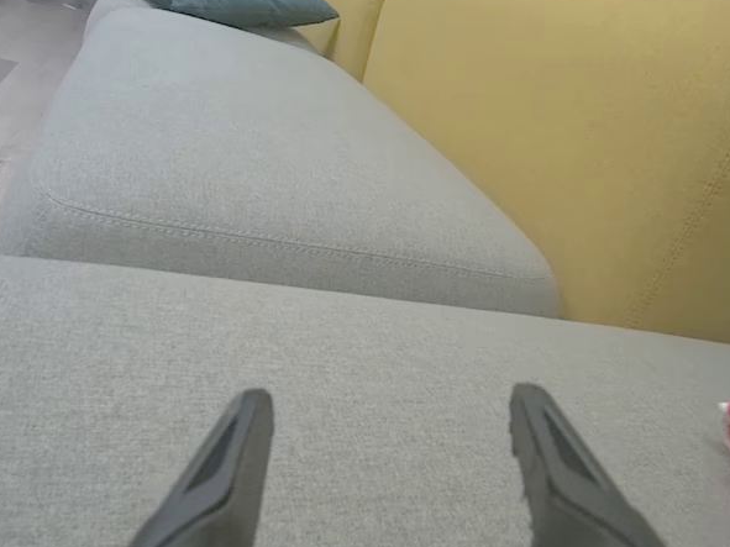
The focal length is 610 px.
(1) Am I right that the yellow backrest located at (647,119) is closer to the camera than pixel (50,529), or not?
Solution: Nope
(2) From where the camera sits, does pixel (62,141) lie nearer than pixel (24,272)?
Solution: Nope
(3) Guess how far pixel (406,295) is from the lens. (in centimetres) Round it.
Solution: 58
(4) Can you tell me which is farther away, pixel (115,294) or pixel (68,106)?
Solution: pixel (68,106)
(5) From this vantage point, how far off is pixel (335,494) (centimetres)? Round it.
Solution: 22
